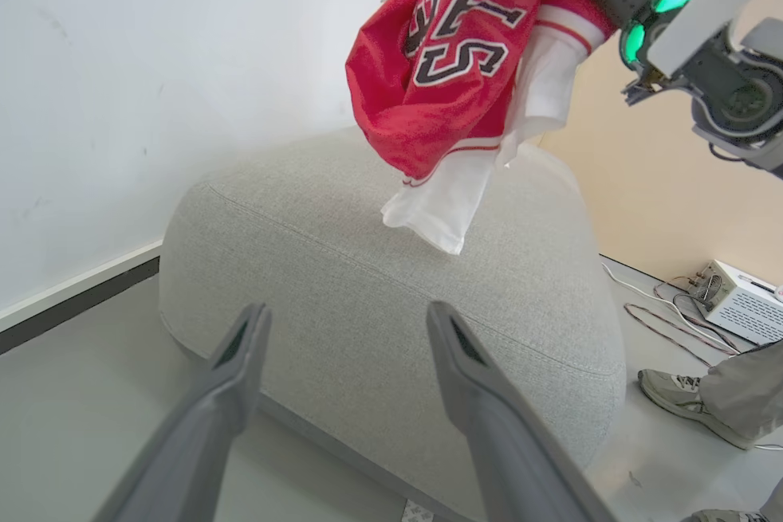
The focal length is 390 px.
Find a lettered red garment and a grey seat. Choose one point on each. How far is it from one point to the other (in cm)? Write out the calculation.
Lettered red garment: pixel (434, 65), depth ≈ 25.6 cm
Grey seat: pixel (306, 241), depth ≈ 41.7 cm
Offset in the image plane ≈ 14.1 cm
Depth offset = 41.7 − 25.6 = 16.1 cm
Total distance = √(offset in the image plane² + depth offset²) = √(14.1² + 16.1²) = 21.4 cm
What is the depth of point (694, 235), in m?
1.376
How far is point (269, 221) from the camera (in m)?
0.427
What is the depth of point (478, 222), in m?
0.471
